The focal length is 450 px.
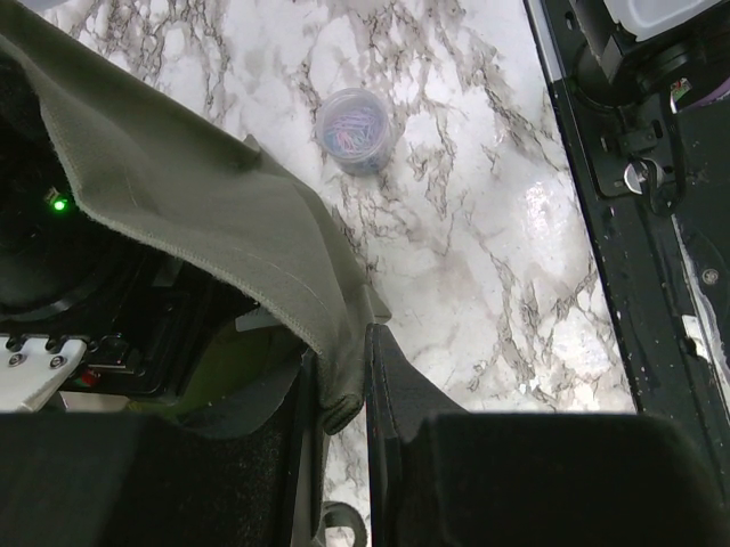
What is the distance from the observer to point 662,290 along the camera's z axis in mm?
366

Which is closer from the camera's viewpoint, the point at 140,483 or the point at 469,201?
the point at 140,483

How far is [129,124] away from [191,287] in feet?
0.292

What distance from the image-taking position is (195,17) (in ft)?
1.466

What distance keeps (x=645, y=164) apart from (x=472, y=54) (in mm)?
175

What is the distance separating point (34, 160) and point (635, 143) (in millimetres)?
399

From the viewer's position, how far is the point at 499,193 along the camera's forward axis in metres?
0.391

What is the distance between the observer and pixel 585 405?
0.373 m

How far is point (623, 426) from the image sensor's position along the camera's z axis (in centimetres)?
3.3

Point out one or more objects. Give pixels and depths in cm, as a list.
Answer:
- canvas bag [205,217]: 18.4 cm
- counter [479,262]: 39.2 cm

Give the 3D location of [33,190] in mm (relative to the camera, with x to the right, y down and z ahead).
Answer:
(-121, -32, 160)

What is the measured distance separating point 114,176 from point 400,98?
0.308 metres

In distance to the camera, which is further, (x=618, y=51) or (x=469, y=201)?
(x=469, y=201)

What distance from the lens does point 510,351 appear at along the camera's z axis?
1.262ft

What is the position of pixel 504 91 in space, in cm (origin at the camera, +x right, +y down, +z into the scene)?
(12.0, -16.6, 39.3)

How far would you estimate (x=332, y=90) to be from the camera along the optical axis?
42.0cm

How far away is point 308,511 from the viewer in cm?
9.1

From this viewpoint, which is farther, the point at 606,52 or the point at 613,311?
the point at 613,311
